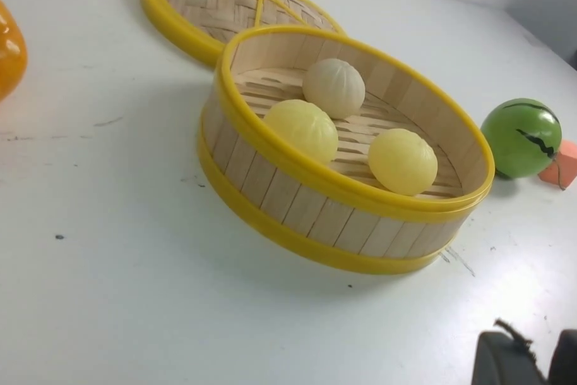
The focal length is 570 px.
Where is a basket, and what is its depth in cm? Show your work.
Pixel: (310, 210)
Opposite edges: (213, 89), (468, 217)
Span in pixels = √((468 − 213)² + (217 − 89)²) = 285 px
True span ≈ 19.4 cm
Distance = focal length × true span ÷ span in pixels = 570 × 19.4 ÷ 285 = 38.8 cm
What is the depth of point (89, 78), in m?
0.427
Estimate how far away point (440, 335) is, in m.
0.376
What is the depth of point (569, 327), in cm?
43.7
